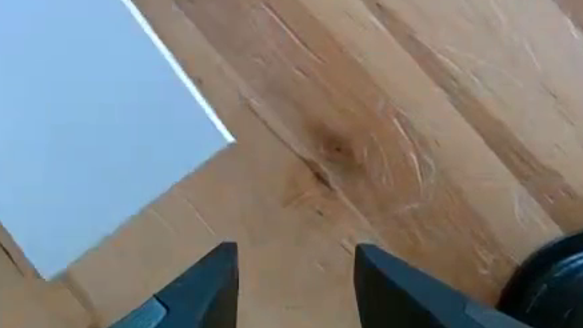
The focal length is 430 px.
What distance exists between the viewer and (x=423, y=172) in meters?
0.138

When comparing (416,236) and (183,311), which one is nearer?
(183,311)

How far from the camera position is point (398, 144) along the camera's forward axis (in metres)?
0.138

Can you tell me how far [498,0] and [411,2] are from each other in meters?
0.026

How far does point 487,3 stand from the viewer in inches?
5.46

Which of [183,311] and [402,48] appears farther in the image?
[402,48]

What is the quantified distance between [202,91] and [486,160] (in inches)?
3.59

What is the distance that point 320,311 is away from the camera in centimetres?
13.7

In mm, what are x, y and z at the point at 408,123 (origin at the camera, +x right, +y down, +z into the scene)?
(36, -12, 138)

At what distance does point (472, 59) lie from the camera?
0.454 feet

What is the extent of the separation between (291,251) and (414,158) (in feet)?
0.158

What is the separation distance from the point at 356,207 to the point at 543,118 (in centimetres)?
6.3

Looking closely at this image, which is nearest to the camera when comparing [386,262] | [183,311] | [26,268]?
[183,311]

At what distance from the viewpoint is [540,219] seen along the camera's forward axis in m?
0.139

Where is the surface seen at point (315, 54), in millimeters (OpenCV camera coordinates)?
(7, -34, 137)

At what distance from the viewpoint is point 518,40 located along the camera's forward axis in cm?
13.9

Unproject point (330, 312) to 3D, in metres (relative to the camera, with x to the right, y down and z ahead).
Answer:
(0.012, 0.048, 0.137)

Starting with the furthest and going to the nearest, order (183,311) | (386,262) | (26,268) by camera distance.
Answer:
(26,268), (386,262), (183,311)

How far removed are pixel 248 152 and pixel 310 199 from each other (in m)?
0.024

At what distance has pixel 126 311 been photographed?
134mm

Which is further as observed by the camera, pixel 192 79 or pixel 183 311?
pixel 192 79

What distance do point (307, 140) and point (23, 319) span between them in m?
0.110

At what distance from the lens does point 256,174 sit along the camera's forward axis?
0.136m
